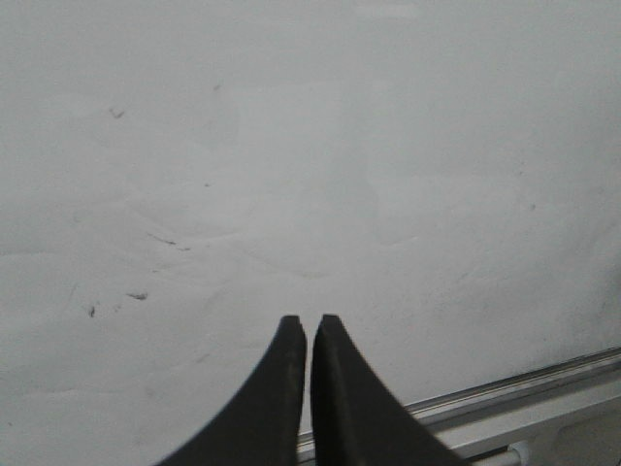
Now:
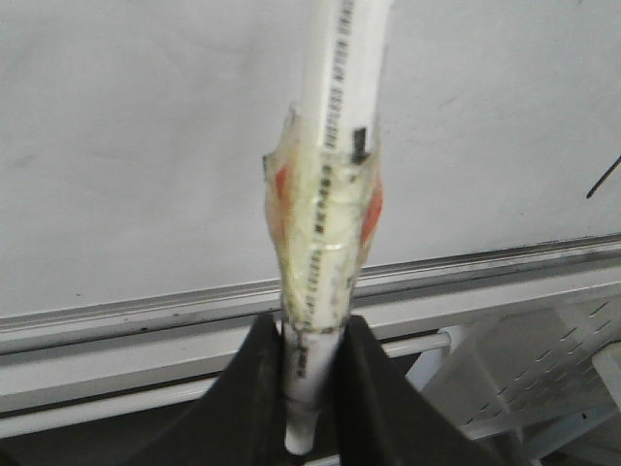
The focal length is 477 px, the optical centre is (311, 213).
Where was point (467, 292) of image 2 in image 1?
[521, 409]
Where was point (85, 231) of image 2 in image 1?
hidden
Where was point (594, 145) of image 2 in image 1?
[583, 283]
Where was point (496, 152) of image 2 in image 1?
[508, 302]
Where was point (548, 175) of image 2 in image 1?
[555, 309]
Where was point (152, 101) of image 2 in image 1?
[281, 312]
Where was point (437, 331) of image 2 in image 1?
[505, 449]
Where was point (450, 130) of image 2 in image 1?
[470, 294]
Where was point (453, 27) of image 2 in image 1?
[455, 239]
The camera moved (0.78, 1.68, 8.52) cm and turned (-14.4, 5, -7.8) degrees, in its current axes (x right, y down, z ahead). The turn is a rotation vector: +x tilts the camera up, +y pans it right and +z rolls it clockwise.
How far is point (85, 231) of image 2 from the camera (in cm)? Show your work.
In image 1: hidden, so can't triangulate
Depth: about 15.5 cm
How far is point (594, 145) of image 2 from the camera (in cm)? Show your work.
In image 1: (583, 283)
Lens distortion: small
With the camera's turn undone = (583, 283) rotated by (14.4, -5, 7.8) degrees = (524, 194)
Parallax in x = 524 - 594 = -70 px
Pixels from centre = 524 - 311 = 213 px
Depth = (focal length * move right - pixels from centre * move ahead) / parallax = (477 * 0.78 - 213 * 8.52) / (-70) = (372.06 - 1814.76) / (-70) = -1442.7 / (-70) = 20.6 cm
